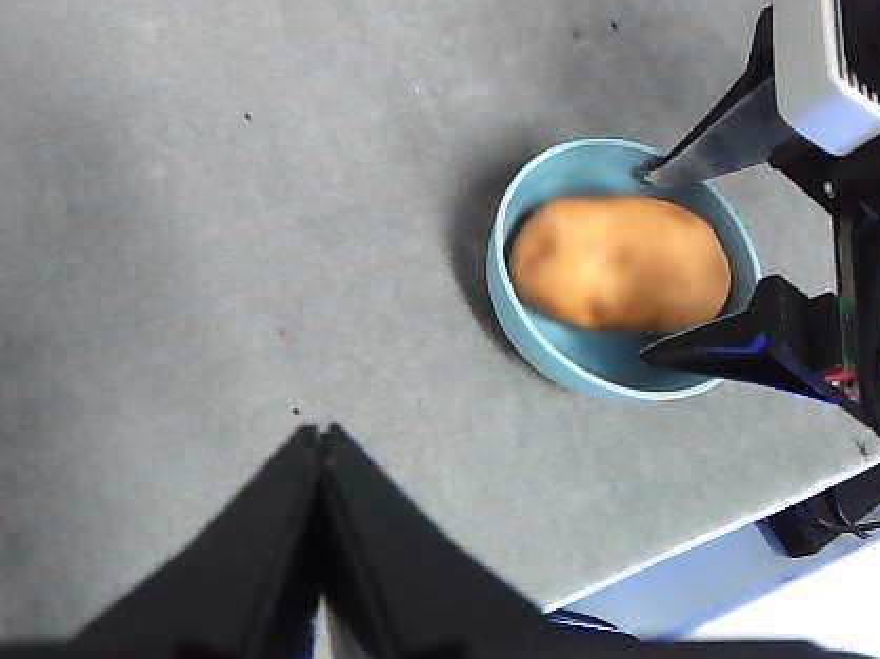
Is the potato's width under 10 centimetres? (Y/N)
Y
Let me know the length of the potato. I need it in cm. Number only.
9
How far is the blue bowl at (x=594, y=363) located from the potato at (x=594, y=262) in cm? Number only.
5
